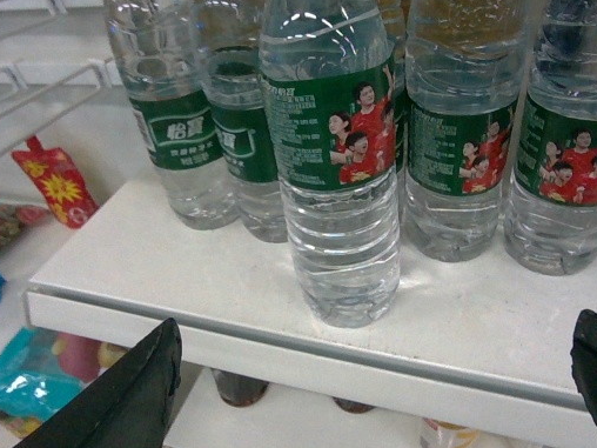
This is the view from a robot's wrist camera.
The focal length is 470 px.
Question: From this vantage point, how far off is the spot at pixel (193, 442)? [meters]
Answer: approx. 0.568 meters

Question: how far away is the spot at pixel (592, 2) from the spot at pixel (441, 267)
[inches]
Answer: approx. 7.0 inches

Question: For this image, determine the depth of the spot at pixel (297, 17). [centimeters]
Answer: approx. 17.8 centimeters

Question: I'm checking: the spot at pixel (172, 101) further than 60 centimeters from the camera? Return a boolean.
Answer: false

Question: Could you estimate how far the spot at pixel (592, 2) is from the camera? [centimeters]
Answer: approx. 20.1 centimeters

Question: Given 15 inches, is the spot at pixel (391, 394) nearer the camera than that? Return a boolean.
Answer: true

